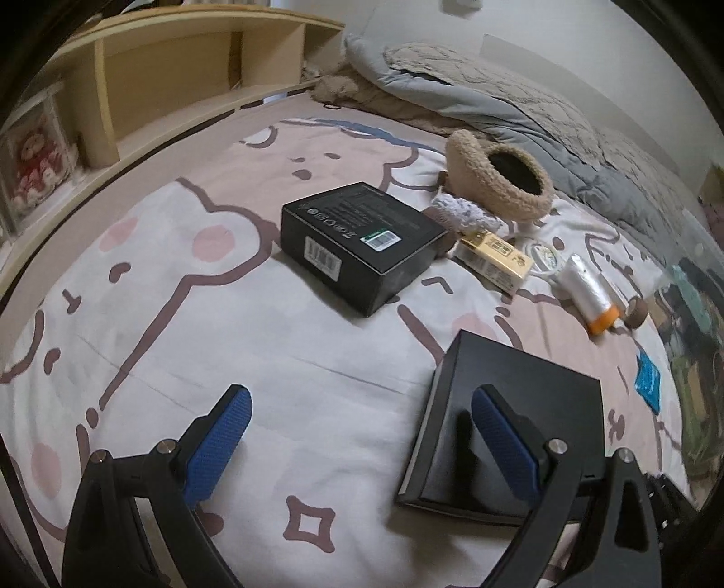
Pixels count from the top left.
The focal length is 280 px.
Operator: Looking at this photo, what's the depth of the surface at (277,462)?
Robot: It's roughly 0.125 metres from the lens.
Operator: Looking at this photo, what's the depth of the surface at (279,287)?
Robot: It's roughly 0.200 metres from the lens.
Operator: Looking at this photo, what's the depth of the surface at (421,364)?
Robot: It's roughly 0.182 metres from the lens.
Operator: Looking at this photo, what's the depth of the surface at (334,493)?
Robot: It's roughly 0.120 metres from the lens.
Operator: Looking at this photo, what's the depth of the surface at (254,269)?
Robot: It's roughly 0.206 metres from the lens.
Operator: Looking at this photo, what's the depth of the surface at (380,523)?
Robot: It's roughly 0.111 metres from the lens.
